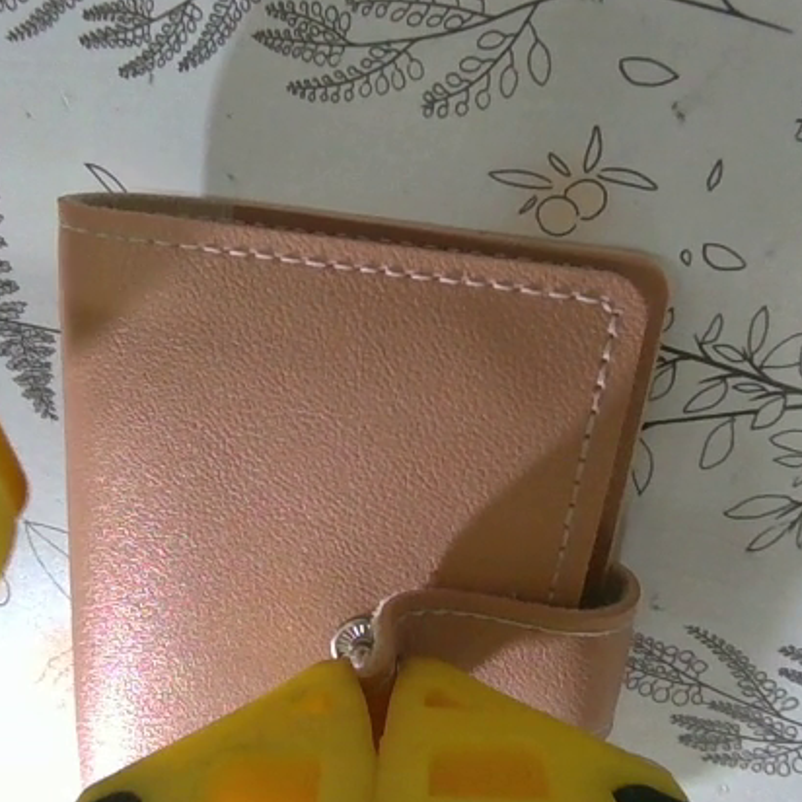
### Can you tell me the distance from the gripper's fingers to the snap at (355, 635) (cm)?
0.9 centimeters away.

